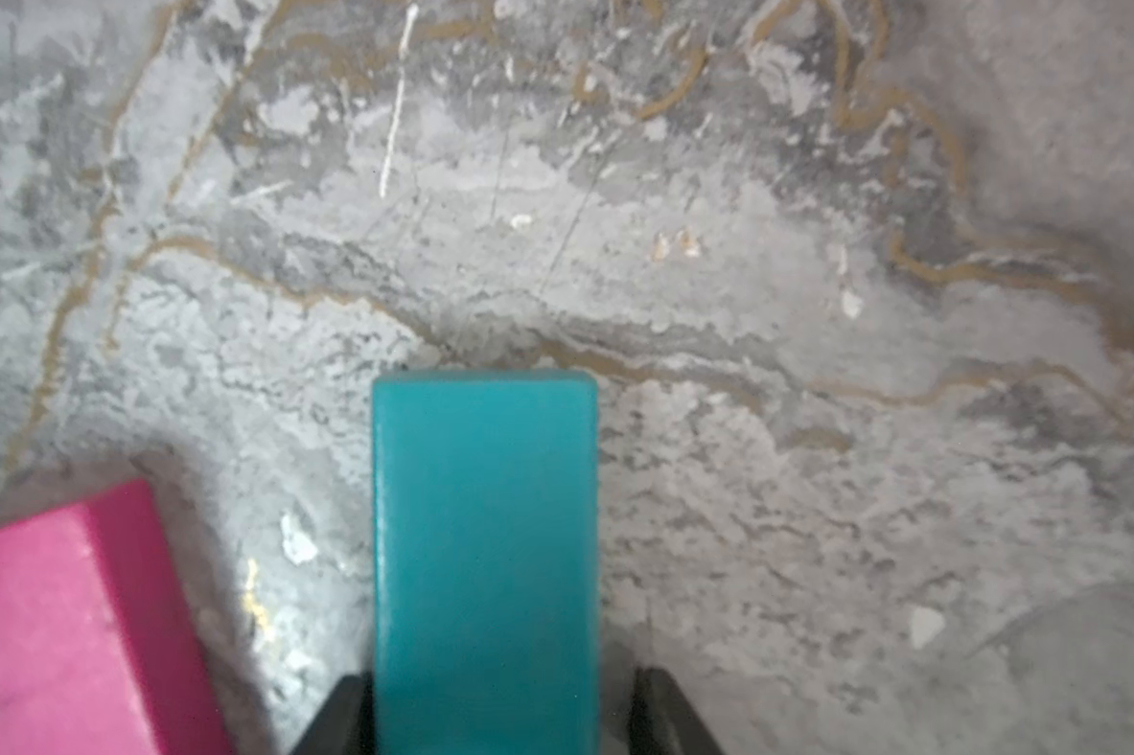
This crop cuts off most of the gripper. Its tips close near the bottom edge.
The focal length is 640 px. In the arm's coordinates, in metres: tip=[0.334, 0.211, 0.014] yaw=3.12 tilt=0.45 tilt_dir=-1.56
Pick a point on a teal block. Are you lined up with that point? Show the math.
Teal block: at (484, 444)
Going straight down, the gripper lands at: (514, 713)
Error right in the picture ≈ -0.004 m
Error up in the picture ≈ 0.039 m
Picture right, in the arm's axes = (cos(yaw), sin(yaw)) = (cos(3.12), sin(3.12)) = (-1.000, 0.022)
Picture up, in the arm's axes = (-sin(yaw), cos(yaw)) = (-0.022, -1.000)
Move = error right × picture right + error up × picture up = -0.004 × (-1.000, 0.022) + 0.039 × (-0.022, -1.000) = (0.003, -0.039) m
Target = tip + move = (0.334, 0.211) + (0.003, -0.039) = (0.337, 0.172) m
Distance to move = √(0.003² + (-0.039)²) = 0.039 m
Lined up (within 0.02 m)? 0.039 ≥ 0.02, so no
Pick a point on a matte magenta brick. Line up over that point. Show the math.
Matte magenta brick: at (43, 611)
Going straight down, the gripper lands at: (514, 713)
Error right in the picture ≈ -0.061 m
Error up in the picture ≈ 0.018 m
Picture right, in the arm's axes = (cos(yaw), sin(yaw)) = (cos(3.12), sin(3.12)) = (-1.000, 0.022)
Picture up, in the arm's axes = (-sin(yaw), cos(yaw)) = (-0.022, -1.000)
Move = error right × picture right + error up × picture up = -0.061 × (-1.000, 0.022) + 0.018 × (-0.022, -1.000) = (0.061, -0.019) m
Target = tip + move = (0.334, 0.211) + (0.061, -0.019) = (0.395, 0.192) m
Distance to move = √(0.061² + (-0.019)²) = 0.064 m
Lined up before moving (within 0.02 m)? 0.064 ≥ 0.02, so no
